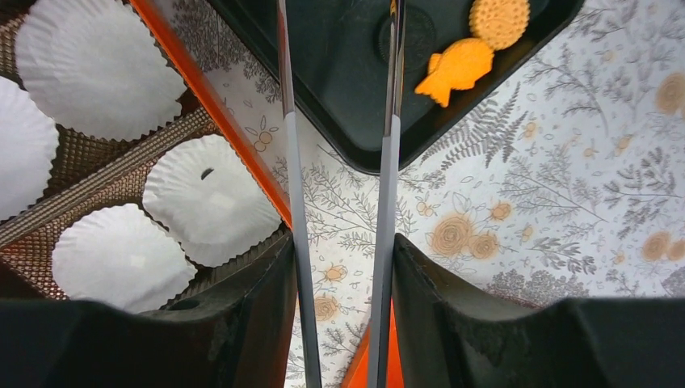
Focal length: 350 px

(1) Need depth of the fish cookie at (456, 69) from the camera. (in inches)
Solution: 10.5 in
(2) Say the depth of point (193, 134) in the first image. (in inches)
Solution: 9.5 in
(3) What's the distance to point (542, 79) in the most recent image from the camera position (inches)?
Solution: 12.1 in
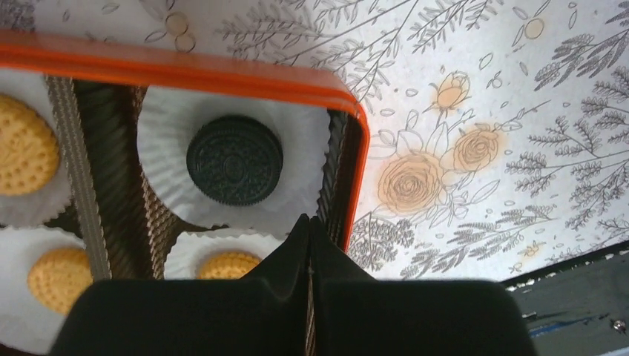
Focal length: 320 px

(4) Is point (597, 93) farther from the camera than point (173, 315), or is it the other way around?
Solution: point (597, 93)
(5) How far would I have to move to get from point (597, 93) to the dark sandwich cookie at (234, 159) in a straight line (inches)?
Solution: 7.8 in
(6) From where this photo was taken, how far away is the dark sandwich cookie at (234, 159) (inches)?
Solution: 6.2 in
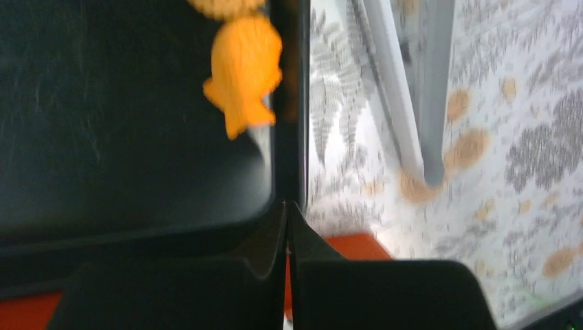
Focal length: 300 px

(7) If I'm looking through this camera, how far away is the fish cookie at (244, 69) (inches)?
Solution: 5.9 in
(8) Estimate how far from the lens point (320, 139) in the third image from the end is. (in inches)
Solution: 11.0 in
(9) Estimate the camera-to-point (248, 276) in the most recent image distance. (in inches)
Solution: 1.5 in
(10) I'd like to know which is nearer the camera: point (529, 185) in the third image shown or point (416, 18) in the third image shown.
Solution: point (416, 18) in the third image shown
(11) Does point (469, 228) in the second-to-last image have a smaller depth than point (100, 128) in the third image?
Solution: nope
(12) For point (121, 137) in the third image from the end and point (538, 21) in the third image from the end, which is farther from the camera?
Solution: point (538, 21) in the third image from the end
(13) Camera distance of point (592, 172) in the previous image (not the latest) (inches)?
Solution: 7.7 in
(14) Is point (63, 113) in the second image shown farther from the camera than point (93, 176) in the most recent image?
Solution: nope
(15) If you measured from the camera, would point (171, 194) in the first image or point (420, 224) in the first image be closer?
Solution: point (171, 194) in the first image
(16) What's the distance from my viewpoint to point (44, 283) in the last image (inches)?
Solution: 6.1 in
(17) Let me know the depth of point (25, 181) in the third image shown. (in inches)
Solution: 6.2 in
